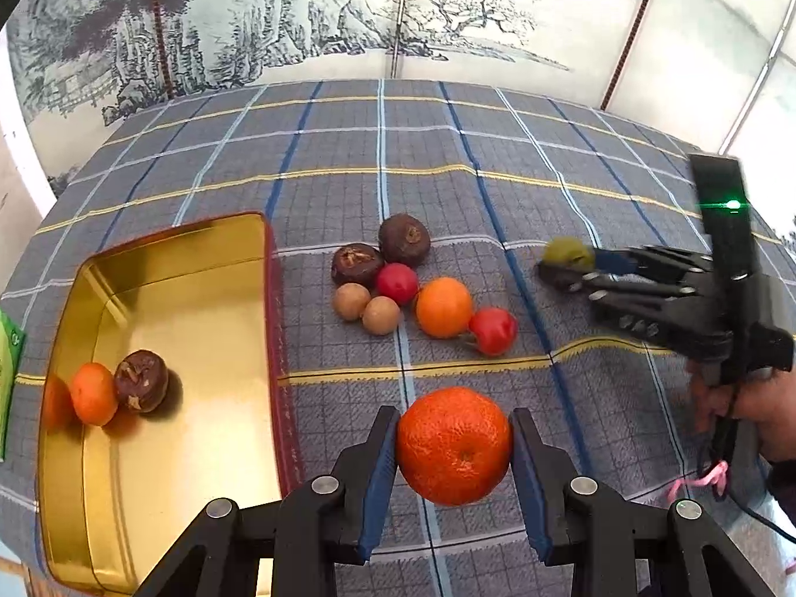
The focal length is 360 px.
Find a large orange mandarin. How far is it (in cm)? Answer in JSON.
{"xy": [452, 437], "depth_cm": 10.0}
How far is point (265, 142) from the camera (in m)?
0.350
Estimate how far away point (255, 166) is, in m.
0.318
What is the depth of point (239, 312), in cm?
22.3
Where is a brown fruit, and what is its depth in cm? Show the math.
Position in the image: (403, 236)
Edge pixels: (378, 233), (430, 245)
Size in the image = sqrt((430 - 378)^2 + (245 - 233)^2) = 53 px
True size: about 3.9 cm
Distance = focal length * true size / size in the image = 360 * 3.9 / 53 = 26.5 cm
